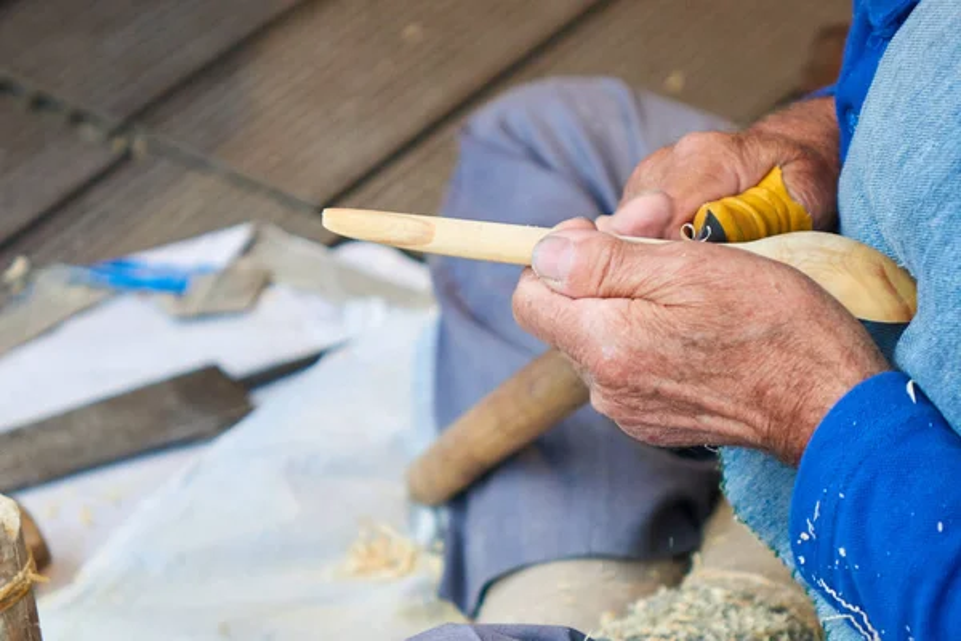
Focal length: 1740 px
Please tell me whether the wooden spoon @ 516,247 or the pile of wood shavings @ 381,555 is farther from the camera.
the pile of wood shavings
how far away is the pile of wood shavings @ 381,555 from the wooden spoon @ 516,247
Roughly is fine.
0.29 m
